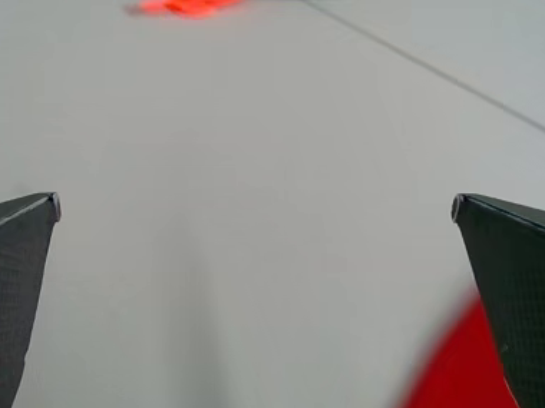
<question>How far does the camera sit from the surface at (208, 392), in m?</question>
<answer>The surface at (208, 392) sits about 0.185 meters away.</answer>
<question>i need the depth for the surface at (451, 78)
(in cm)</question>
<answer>Around 38.8 centimeters.</answer>
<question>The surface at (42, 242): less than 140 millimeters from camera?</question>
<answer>Yes</answer>
